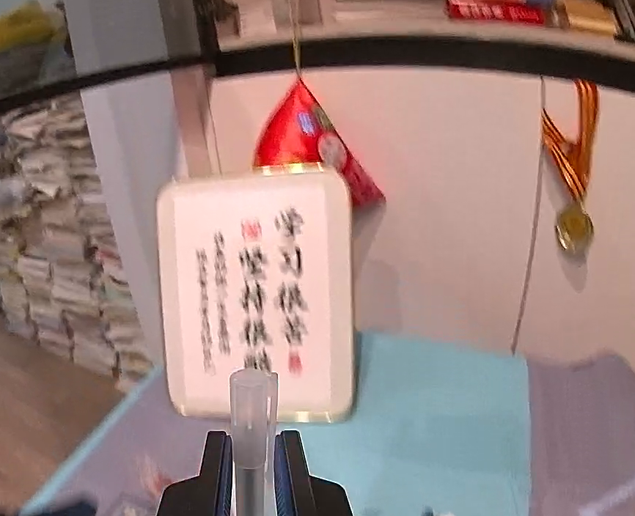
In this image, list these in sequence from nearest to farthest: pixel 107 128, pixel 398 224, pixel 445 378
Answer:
pixel 445 378
pixel 398 224
pixel 107 128

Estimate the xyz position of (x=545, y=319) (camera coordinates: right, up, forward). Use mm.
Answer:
(371, -85, 659)

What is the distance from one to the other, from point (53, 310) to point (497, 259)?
4.356 feet

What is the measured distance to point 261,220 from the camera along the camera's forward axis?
1.414 feet

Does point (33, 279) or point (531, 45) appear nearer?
point (531, 45)

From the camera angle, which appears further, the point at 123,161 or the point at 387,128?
the point at 123,161

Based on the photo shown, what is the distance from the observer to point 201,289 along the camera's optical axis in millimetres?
436

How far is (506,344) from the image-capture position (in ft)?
2.31

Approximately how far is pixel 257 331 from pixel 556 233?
46.0cm

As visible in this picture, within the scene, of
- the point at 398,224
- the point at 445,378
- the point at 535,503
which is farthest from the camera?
the point at 398,224

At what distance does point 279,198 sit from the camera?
0.43 m

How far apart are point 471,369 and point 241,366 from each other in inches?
10.23

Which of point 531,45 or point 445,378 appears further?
point 531,45

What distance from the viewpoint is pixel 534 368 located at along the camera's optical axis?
0.48 m

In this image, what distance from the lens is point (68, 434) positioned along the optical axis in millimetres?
1069

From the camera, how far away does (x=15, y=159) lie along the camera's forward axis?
1.07 m

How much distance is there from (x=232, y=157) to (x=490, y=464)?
617 mm

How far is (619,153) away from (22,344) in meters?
1.91

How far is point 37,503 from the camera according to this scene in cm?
32.2

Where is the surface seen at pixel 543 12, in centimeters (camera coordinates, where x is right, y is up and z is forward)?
(31.8, 34.5, 49.8)

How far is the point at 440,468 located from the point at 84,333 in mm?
1237

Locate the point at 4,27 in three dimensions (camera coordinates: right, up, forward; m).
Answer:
(-0.340, 0.288, 0.382)

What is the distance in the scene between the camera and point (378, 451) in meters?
0.39
